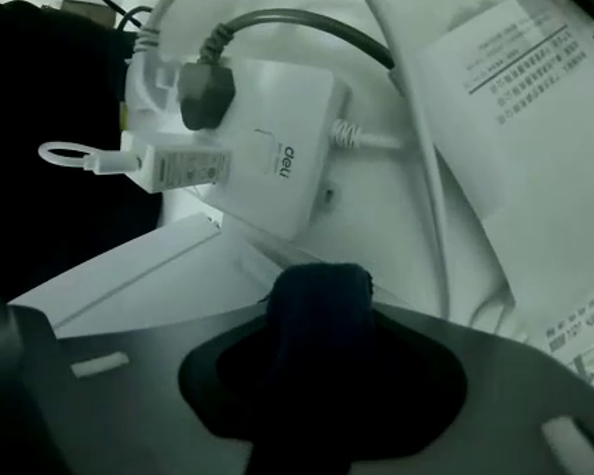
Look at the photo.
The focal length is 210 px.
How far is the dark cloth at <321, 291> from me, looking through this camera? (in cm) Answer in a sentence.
The dark cloth at <321, 291> has a depth from the camera of 8.2 centimetres.

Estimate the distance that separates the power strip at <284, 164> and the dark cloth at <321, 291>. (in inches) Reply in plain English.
Straight-line distance, the power strip at <284, 164> to the dark cloth at <321, 291>: 2.4 inches.

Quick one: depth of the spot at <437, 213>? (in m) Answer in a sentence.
Along the camera's viewing axis, the spot at <437, 213> is 0.079 metres out.

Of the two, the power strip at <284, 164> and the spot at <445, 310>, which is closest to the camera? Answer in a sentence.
Checking the power strip at <284, 164> against the spot at <445, 310>, the one with less depth is the power strip at <284, 164>.

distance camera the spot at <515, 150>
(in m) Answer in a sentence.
Along the camera's viewing axis, the spot at <515, 150> is 0.048 metres out.

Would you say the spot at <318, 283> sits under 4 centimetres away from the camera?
No

